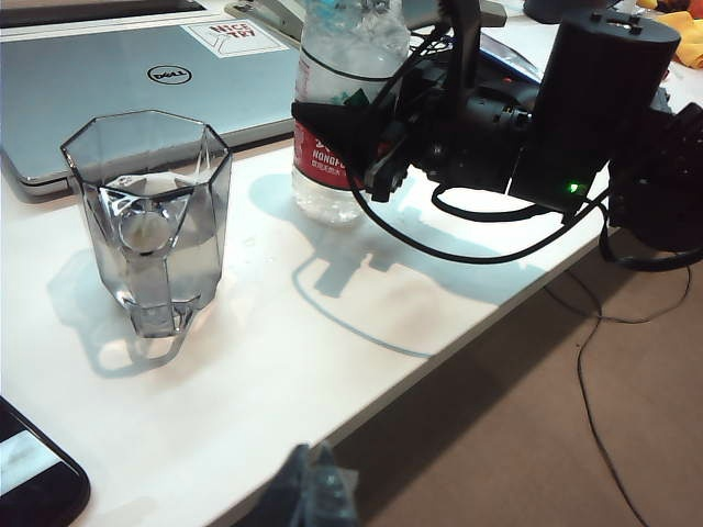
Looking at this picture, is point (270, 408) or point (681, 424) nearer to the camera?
point (270, 408)

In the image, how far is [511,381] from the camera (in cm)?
135.4

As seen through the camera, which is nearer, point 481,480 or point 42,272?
point 42,272

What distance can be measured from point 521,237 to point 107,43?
449 mm

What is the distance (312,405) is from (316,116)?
0.180m

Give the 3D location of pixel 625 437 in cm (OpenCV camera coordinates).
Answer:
(68.2, 44.6, 129.2)

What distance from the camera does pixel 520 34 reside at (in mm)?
779

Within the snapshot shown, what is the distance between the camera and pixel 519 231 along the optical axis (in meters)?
0.442

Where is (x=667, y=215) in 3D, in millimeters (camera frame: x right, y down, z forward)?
(169, -27, 277)

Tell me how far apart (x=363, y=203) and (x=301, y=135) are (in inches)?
2.61

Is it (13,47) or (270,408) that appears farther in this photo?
(13,47)

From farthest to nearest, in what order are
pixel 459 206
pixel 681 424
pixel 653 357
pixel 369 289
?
pixel 653 357 → pixel 681 424 → pixel 459 206 → pixel 369 289

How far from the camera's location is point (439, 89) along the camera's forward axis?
0.307 metres

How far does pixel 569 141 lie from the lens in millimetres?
286

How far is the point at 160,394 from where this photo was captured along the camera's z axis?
0.273 meters

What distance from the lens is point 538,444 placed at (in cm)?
122.9

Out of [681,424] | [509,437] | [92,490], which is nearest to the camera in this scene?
[92,490]

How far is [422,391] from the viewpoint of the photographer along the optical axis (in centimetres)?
127.8

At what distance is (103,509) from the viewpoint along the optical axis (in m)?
0.229

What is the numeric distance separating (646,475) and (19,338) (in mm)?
1379

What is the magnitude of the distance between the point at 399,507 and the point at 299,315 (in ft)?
2.891

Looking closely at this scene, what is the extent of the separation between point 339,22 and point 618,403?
1394mm

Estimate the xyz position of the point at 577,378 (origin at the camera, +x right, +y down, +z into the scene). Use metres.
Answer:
(0.606, 0.318, 1.405)
